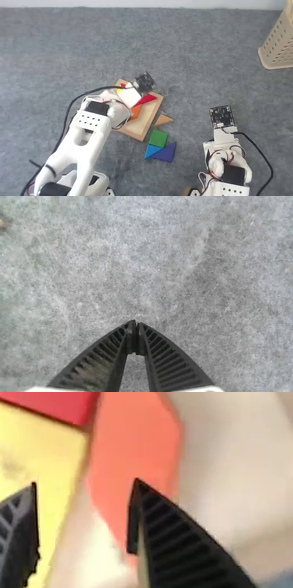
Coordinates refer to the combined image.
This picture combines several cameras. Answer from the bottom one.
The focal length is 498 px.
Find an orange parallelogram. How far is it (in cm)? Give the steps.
Location: (136, 435)
Edges: (95, 435), (180, 449)
Apparent size = √((180 - 95)² + (449 - 435)²) = 86 px
True size ≈ 2.6 cm
Depth = focal length × true size / apparent size = 498 × 2.6 / 86 = 15.1 cm
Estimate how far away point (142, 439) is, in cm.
14.9
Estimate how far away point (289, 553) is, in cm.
14.7
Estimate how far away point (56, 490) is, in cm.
15.6
